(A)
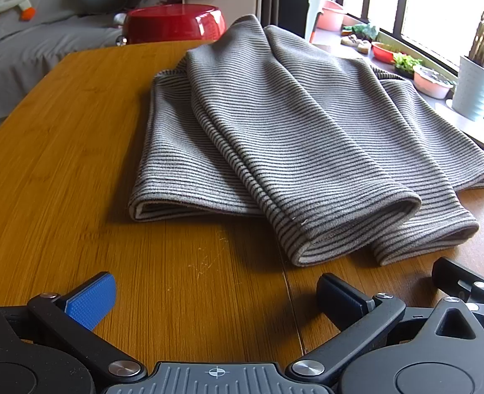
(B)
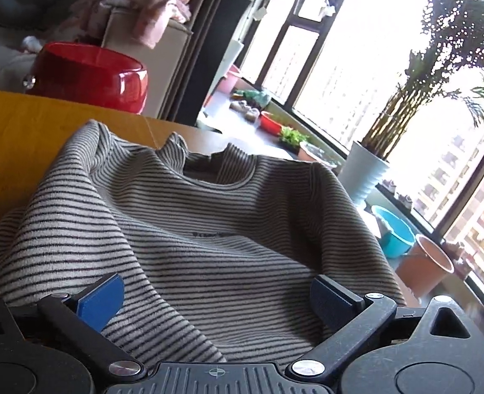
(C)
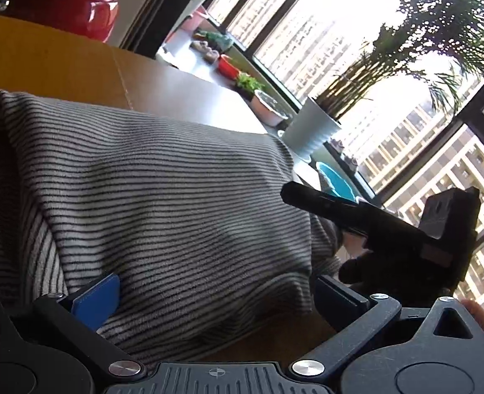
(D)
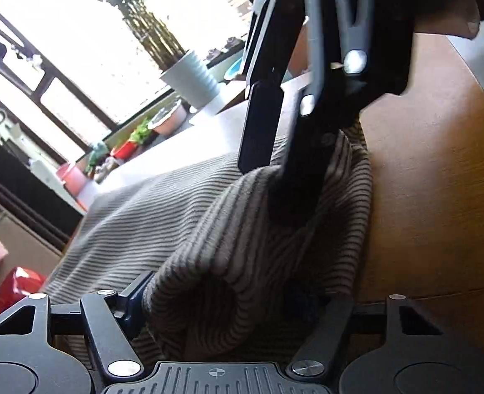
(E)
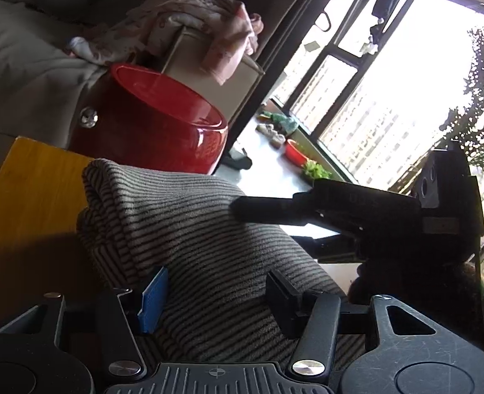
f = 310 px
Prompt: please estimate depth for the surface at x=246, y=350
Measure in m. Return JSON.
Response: {"result_m": 0.123}

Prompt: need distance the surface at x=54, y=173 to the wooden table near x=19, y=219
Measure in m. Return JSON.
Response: {"result_m": 0.067}

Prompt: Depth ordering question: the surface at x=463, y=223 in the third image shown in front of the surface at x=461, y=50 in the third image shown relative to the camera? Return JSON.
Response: {"result": true}

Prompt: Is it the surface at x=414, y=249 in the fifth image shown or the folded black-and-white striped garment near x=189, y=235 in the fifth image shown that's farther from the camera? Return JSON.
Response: {"result": "surface at x=414, y=249 in the fifth image shown"}

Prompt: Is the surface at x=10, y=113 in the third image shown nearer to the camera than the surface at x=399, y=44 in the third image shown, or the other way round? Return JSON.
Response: {"result": "surface at x=10, y=113 in the third image shown"}

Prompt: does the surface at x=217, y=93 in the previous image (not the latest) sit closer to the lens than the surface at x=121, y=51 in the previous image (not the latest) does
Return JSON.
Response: {"result": true}

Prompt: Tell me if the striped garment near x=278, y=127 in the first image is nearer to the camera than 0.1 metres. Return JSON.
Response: {"result": false}

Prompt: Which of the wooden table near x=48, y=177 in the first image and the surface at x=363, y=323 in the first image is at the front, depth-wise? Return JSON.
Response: {"result": "surface at x=363, y=323 in the first image"}

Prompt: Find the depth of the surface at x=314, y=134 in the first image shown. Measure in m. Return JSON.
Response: {"result_m": 0.240}

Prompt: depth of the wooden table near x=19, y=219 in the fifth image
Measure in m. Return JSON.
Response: {"result_m": 0.182}

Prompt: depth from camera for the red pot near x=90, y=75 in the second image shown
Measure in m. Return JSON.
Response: {"result_m": 0.474}

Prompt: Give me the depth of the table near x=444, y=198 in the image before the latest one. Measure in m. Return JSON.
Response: {"result_m": 0.137}

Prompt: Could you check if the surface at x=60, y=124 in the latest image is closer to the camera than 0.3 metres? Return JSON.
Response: {"result": false}

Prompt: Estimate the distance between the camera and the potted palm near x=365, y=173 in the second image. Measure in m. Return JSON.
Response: {"result_m": 1.977}

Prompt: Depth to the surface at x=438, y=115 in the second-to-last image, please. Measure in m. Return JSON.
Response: {"result_m": 0.171}

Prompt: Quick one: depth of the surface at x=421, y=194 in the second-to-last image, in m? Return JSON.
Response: {"result_m": 0.148}

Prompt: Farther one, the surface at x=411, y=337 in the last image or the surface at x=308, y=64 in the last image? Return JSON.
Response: {"result": "surface at x=308, y=64 in the last image"}

